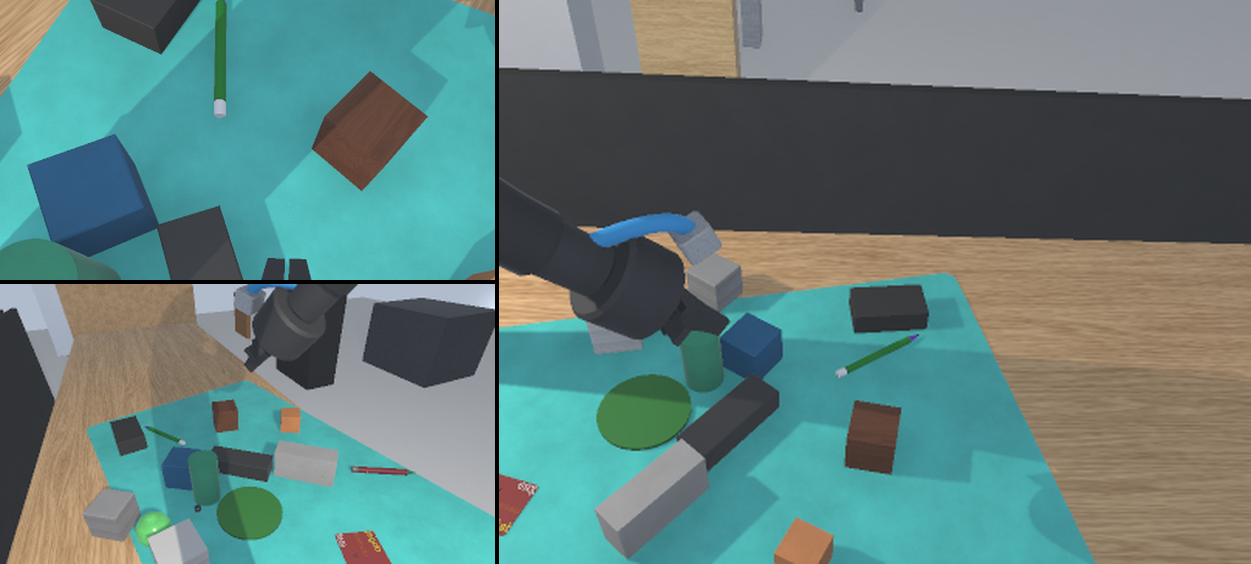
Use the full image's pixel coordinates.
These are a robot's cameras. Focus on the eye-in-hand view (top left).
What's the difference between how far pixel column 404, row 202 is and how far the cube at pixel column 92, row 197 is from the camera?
5.1 centimetres behind.
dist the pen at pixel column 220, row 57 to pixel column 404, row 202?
Approximately 17.3 centimetres.
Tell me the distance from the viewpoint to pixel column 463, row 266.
24.9 centimetres, roughly.
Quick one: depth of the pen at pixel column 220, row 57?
30.8 centimetres or so.
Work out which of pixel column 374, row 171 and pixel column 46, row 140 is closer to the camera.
That's pixel column 374, row 171.
